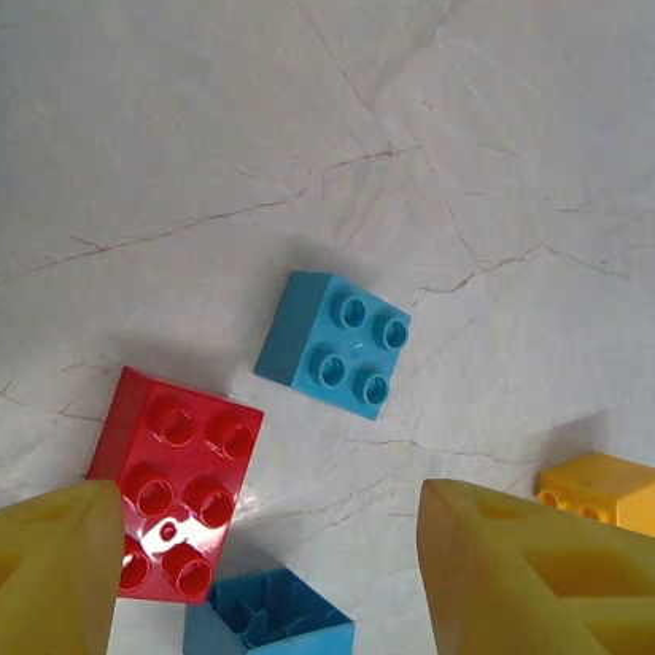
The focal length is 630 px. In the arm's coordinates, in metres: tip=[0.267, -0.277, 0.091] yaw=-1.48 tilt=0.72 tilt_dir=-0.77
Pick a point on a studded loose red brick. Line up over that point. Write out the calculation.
Studded loose red brick: pixel (175, 476)
Spot straight below the gripper: (135, 438)
Error right in the image ≈ 0.009 m
Error up in the image ≈ -0.010 m
Image right, in the arm's axes = (cos(yaw), sin(yaw)) = (cos(-1.48), sin(-1.48)) = (0.091, -0.996)
Image up, in the arm's axes = (-sin(yaw), cos(yaw)) = (0.996, 0.091)
Move = error right · image right + error up · image up = 0.009 · (0.091, -0.996) + (-0.010) · (0.996, 0.091) = (-0.009, -0.010) m
New position = tip + move = (0.267, -0.277) + (-0.009, -0.010) = (0.258, -0.287) m
Distance to move = √((-0.009)² + (-0.010)²) = 0.013 m
Lined up before the move (within 0.02 m)? 0.013 < 0.02, so yes
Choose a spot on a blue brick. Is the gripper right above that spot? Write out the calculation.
Blue brick: pixel (333, 344)
Spot straight below the gripper: (135, 438)
Error right in the image ≈ 0.053 m
Error up in the image ≈ 0.017 m
Image right, in the arm's axes = (cos(yaw), sin(yaw)) = (cos(-1.48), sin(-1.48)) = (0.091, -0.996)
Image up, in the arm's axes = (-sin(yaw), cos(yaw)) = (0.996, 0.091)
Move = error right · image right + error up · image up = 0.053 · (0.091, -0.996) + 0.017 · (0.996, 0.091) = (0.022, -0.051) m
New position = tip + move = (0.267, -0.277) + (0.022, -0.051) = (0.289, -0.328) m
Distance to move = √(0.022² + (-0.051)²) = 0.056 m
Lined up (within 0.02 m)? 0.056 ≥ 0.02, so no
